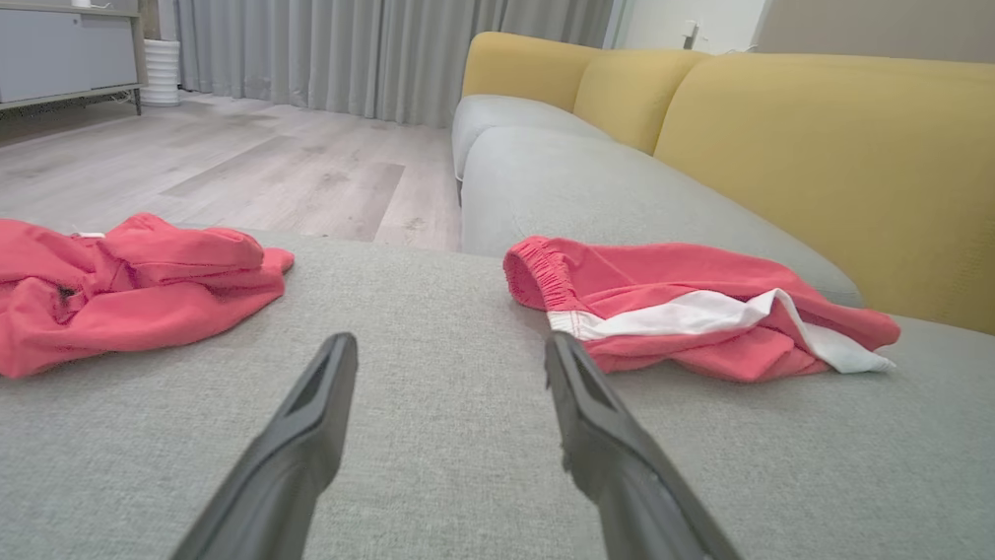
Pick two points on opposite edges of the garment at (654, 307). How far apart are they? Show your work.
Physical size ~ 28.9 cm
Endpoints: (514, 297), (898, 326)
Size in pixels = sqrt((898 - 514)**2 + (326 - 297)**2) = 385 px
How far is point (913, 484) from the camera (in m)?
0.254
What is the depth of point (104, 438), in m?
0.219
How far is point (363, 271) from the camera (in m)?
0.401
